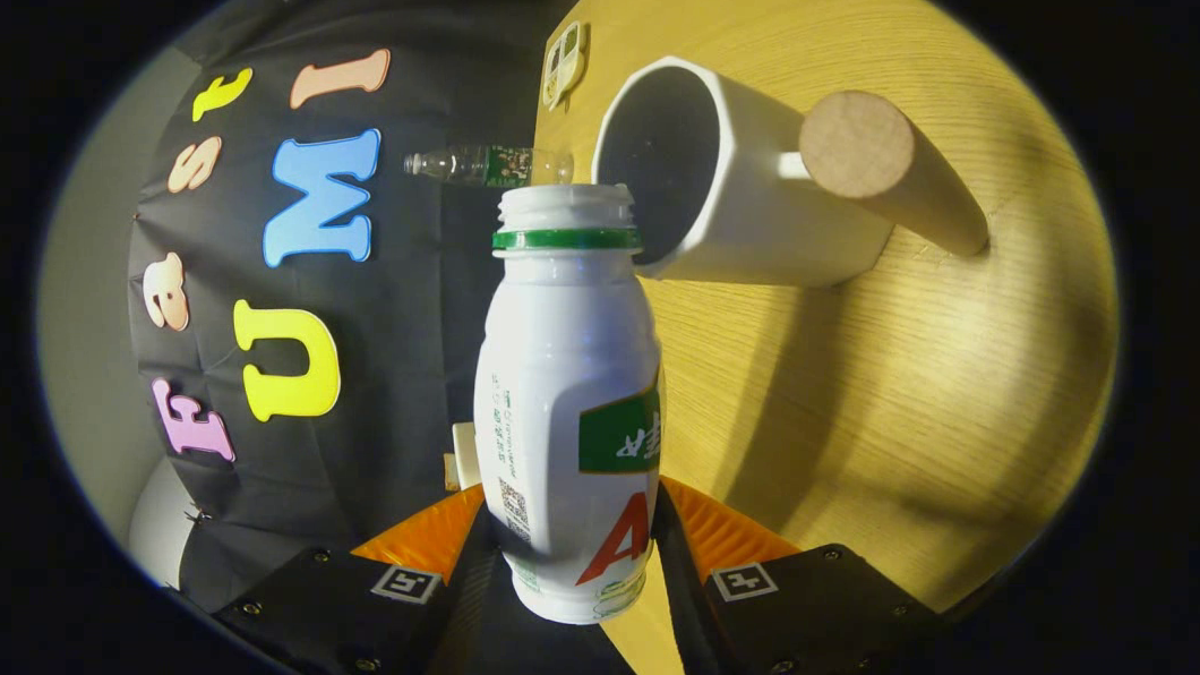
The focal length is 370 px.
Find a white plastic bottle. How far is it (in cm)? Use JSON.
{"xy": [571, 415], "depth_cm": 8.3}
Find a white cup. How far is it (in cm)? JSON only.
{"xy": [726, 193], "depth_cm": 7.1}
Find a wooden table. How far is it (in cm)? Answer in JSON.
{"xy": [868, 403], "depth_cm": 11.5}
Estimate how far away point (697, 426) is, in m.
0.221
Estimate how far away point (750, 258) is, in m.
0.094
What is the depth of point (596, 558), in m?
0.094
